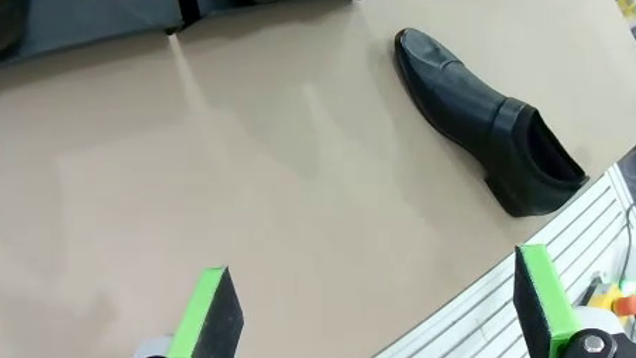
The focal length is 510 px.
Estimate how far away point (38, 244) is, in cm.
33.3
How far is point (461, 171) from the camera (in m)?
0.59
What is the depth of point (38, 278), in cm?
32.5
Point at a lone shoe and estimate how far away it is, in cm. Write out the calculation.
Pixel: (487, 121)
Opposite edges: (407, 29), (561, 206)
Span in the image = √((561 − 407)² + (206 − 29)²) = 235 px
True span ≈ 27.0 cm
Depth = focal length × true span / span in the image = 510 × 27.0 / 235 = 58.6 cm
